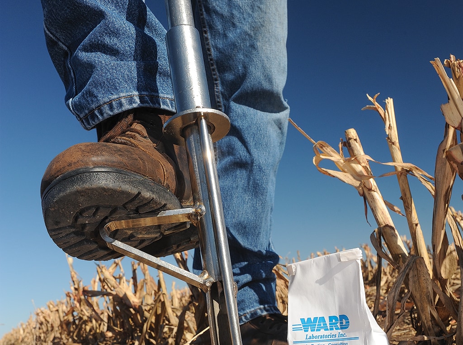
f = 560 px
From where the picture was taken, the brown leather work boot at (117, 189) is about 567 mm away.
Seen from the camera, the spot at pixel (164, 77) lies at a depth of 694 mm.
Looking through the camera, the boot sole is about 582 mm away.
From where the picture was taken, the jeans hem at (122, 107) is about 654 mm away.
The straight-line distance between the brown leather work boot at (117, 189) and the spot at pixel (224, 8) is 332 mm.
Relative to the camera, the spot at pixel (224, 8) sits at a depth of 767 mm.
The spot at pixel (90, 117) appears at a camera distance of 661 mm.
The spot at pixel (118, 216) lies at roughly 600 mm from the camera.
